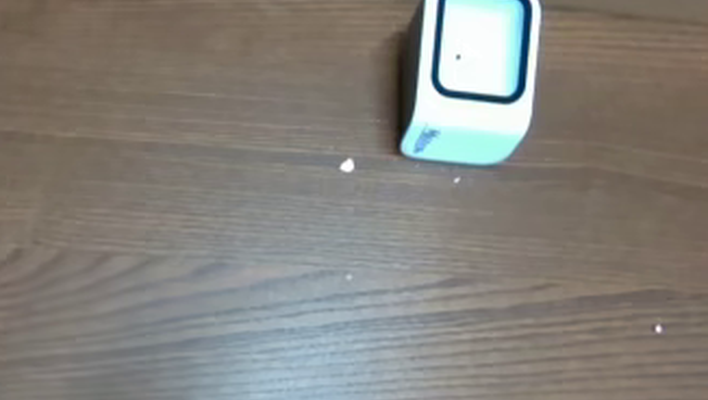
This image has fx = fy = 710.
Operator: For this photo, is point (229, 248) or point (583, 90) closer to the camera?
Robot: point (229, 248)
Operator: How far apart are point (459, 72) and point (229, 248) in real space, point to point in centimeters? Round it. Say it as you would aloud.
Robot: twenty-one centimetres
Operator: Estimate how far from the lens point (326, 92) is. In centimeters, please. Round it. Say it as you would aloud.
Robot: fifty-eight centimetres
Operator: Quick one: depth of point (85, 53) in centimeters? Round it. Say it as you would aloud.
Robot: fifty-four centimetres
